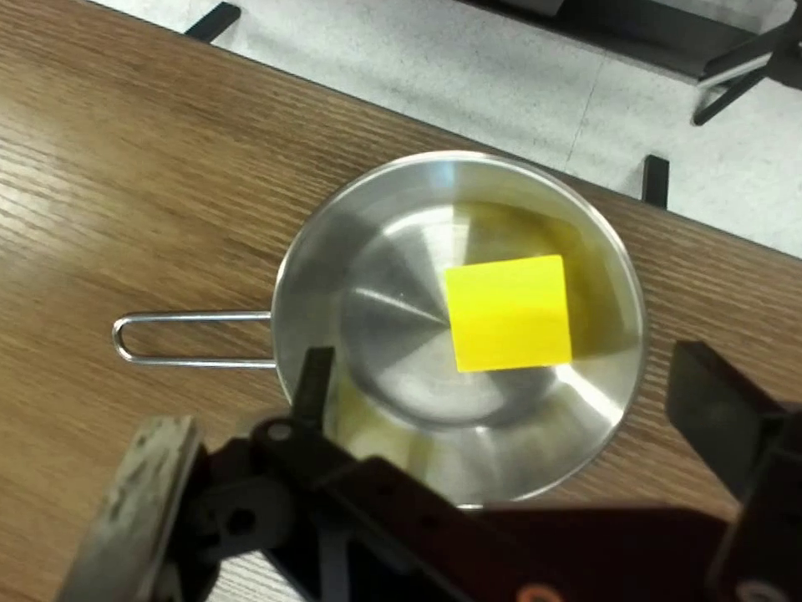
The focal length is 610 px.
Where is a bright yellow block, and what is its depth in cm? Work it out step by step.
Position in the image: (505, 293)
Opposite edges: (450, 321), (566, 308)
Span in pixels = √((566 − 450)² + (321 − 308)²) = 117 px
Physical span ≈ 4.1 cm
Distance = focal length × physical span / span in pixels = 610 × 4.1 / 117 = 21.4 cm
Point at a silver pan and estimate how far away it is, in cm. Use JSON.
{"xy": [490, 433], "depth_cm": 25.2}
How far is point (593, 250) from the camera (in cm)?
22.0
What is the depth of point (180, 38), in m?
0.241
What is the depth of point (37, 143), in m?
0.260
